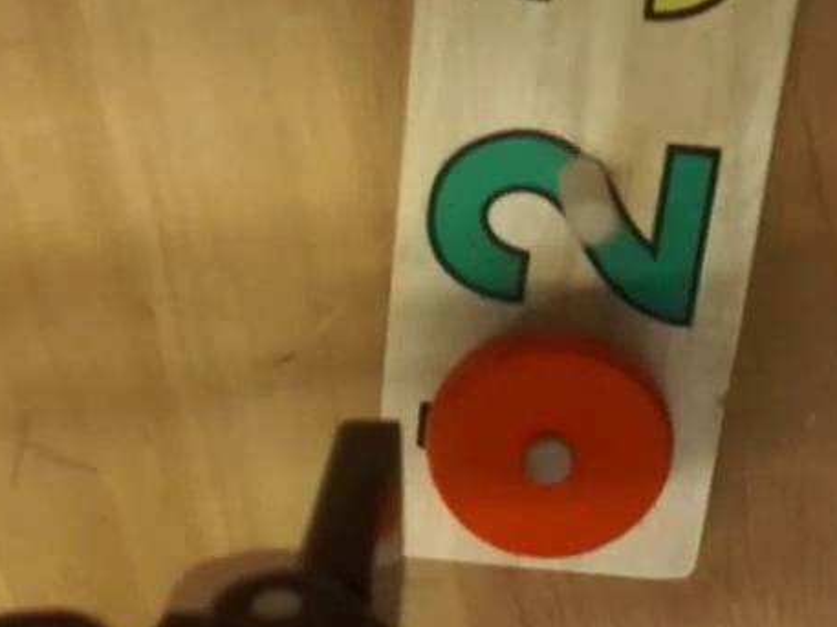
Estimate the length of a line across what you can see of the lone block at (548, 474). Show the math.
True size ≈ 3.6 cm
Endpoints: (548, 327), (548, 558)
Apparent size = 558 − 327 = 231 px
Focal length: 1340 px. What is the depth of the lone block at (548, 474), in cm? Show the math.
Distance from the camera = focal length × true size / apparent size = 1340 × 3.6 / 231 = 20.9 cm
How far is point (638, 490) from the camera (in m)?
0.204
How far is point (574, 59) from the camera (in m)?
0.200
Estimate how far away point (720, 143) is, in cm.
20.4
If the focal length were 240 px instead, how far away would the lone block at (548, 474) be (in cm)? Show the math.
Distance from the camera = focal length × true size / apparent size = 240 × 3.6 / 231 = 3.7 cm
